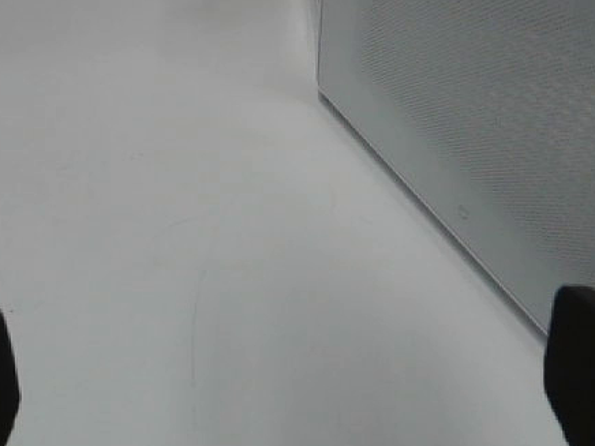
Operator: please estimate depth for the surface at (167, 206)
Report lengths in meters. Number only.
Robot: 0.470
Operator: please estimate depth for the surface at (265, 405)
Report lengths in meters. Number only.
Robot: 0.378
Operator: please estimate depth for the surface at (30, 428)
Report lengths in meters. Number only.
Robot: 0.368
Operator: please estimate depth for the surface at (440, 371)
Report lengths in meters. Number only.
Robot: 0.392
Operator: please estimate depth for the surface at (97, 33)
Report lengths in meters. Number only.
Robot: 0.599
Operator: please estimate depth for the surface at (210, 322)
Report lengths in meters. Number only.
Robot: 0.411
